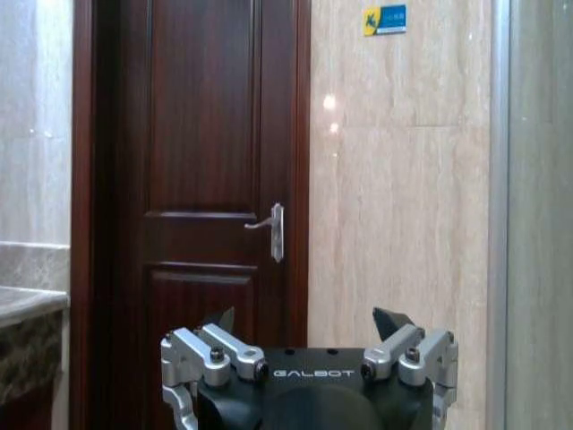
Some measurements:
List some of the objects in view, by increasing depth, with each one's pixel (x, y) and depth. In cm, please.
- blue and yellow sign: [391, 19], 86.2 cm
- marble countertop: [17, 305], 87.6 cm
- dark brown wooden door: [205, 191], 105.6 cm

